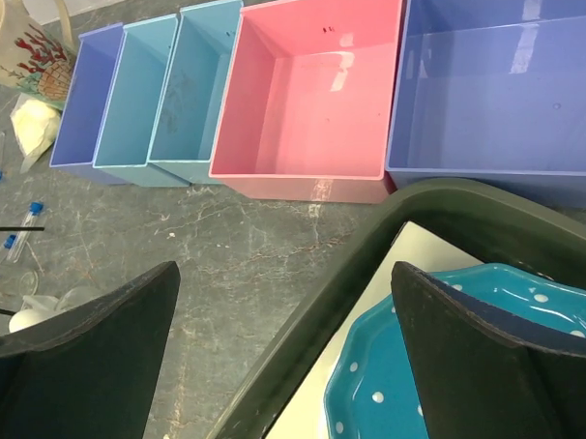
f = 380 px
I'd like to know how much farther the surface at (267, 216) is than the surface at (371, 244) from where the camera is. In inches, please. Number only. 3.9
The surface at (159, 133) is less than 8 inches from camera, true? no
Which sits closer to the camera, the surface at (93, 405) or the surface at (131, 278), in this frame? surface at (93, 405)
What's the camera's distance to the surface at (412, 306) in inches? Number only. 4.9
